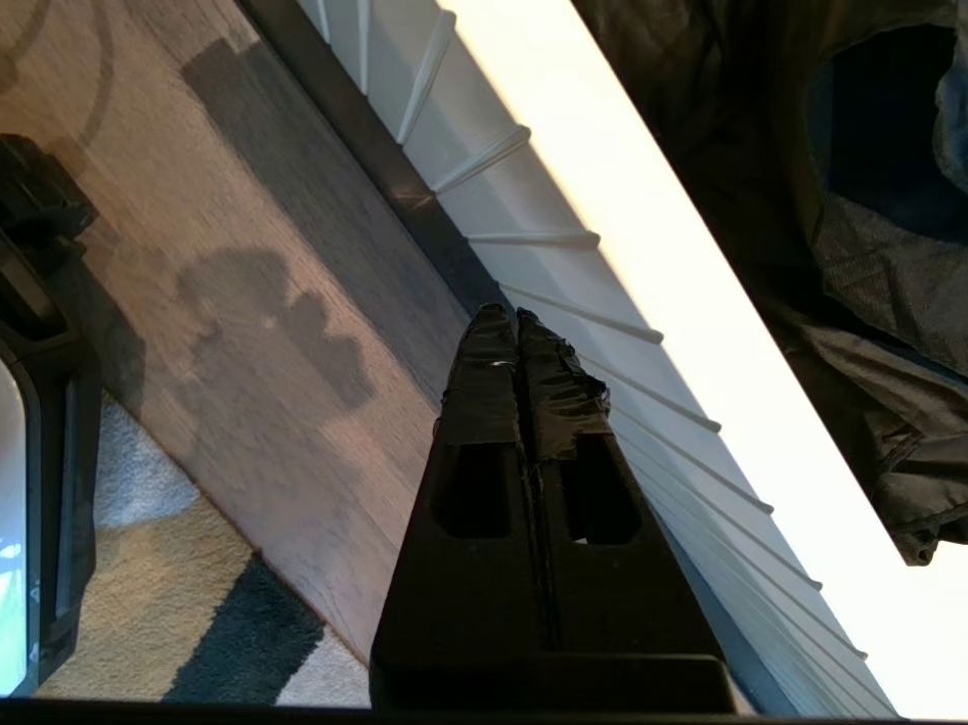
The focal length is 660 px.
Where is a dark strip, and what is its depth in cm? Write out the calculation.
Pixel: (258, 642)
Edge pixels: (210, 627), (288, 680)
Apparent size = sqrt((288 - 210)**2 + (680 - 627)**2) = 94 px
Actual size ~ 8.0 cm
Depth = focal length * actual size / apparent size = 660 * 8.0 / 94 = 56.2 cm
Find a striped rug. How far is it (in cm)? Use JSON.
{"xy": [199, 632], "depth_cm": 54.2}
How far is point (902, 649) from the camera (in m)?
0.143
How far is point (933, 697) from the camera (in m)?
0.146
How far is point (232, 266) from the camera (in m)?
0.494
